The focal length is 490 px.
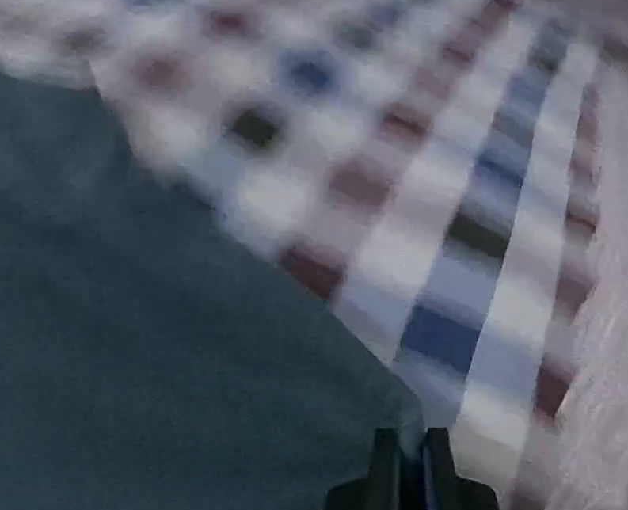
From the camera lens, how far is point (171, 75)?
184 mm

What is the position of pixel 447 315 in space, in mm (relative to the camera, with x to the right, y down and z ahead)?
(44, 20, 157)

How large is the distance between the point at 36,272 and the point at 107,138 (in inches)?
2.12

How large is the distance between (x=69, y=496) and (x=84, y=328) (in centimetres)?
4.2

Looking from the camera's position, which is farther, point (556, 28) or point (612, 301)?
point (556, 28)

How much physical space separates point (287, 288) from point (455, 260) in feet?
0.223

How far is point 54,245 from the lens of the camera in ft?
0.410

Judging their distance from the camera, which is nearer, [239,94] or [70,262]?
[70,262]

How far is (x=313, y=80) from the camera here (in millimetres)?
209

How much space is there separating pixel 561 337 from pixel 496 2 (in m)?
0.263

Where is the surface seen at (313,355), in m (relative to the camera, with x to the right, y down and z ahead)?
(0.000, 0.027, 0.129)

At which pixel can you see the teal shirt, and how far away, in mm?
(21,323), 110 mm

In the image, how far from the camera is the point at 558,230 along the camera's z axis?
0.640ft

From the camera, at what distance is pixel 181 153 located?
17.0 centimetres

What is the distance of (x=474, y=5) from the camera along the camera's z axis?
295 mm

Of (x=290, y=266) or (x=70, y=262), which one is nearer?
(x=70, y=262)

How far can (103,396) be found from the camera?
10.7 centimetres

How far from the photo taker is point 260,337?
0.417 feet
